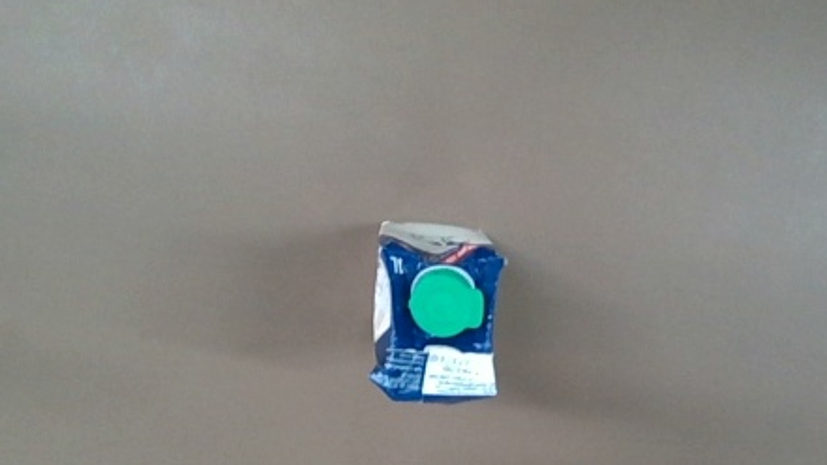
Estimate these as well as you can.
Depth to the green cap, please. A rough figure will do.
roughly 34 cm
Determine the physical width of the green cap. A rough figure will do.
roughly 4 cm
